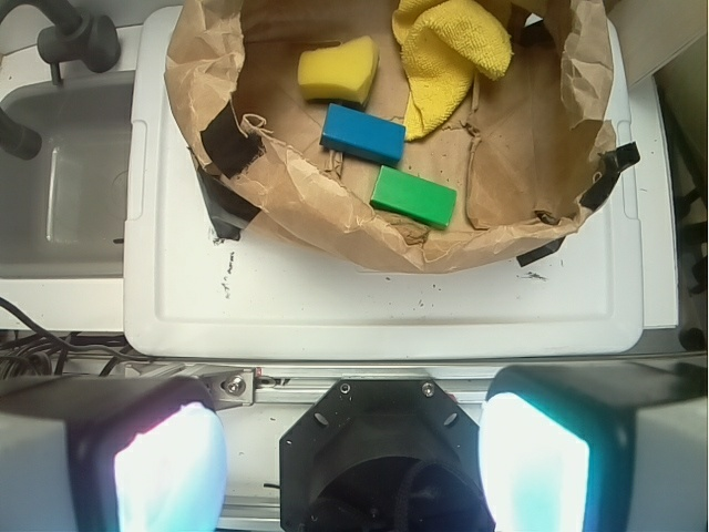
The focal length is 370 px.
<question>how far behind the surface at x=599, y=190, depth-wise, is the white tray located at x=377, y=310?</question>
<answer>Around 125mm</answer>
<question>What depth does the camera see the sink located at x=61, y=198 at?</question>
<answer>Around 341mm</answer>
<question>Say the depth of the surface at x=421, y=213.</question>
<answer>Around 270mm</answer>
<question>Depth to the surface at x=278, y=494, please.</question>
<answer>Around 287mm</answer>
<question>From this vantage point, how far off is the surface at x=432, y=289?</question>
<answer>Around 281mm</answer>
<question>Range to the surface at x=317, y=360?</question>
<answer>Around 285mm</answer>
